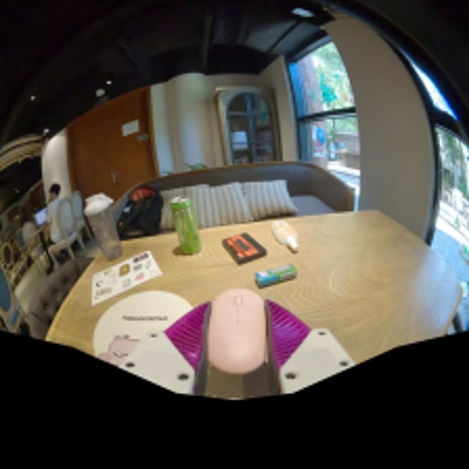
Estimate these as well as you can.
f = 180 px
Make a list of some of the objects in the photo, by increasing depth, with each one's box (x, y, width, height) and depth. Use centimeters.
1. round white mouse pad: [92, 291, 101, 63], 30.0 cm
2. green blue battery pack: [255, 264, 42, 23], 35.3 cm
3. clear plastic cup: [84, 195, 40, 65], 42.3 cm
4. green can: [170, 197, 31, 56], 43.7 cm
5. white sticker sheet: [92, 251, 69, 55], 45.0 cm
6. black red cassette tape: [222, 232, 44, 32], 46.4 cm
7. white plastic bottle: [272, 220, 25, 31], 50.9 cm
8. striped pillow: [211, 182, 42, 42], 122.2 cm
9. black backpack: [117, 188, 46, 53], 123.4 cm
10. striped pillow: [186, 186, 34, 42], 123.4 cm
11. striped pillow: [243, 180, 54, 40], 125.0 cm
12. striped pillow: [159, 186, 29, 44], 130.6 cm
13. gray sofa: [113, 161, 241, 63], 140.8 cm

